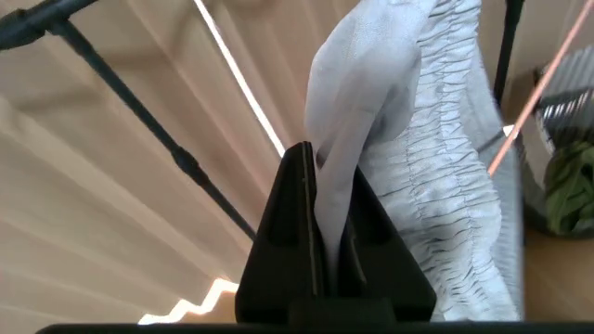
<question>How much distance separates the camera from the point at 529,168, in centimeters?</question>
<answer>About 86.7 centimeters</answer>
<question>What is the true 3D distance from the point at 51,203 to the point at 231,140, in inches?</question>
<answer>About 19.3 inches</answer>
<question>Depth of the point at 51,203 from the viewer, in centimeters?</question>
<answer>About 78.1 centimeters</answer>
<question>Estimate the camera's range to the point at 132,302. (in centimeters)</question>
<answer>About 119.5 centimeters</answer>
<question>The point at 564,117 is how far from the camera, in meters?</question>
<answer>About 1.064 meters</answer>
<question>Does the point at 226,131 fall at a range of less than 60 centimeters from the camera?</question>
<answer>No</answer>
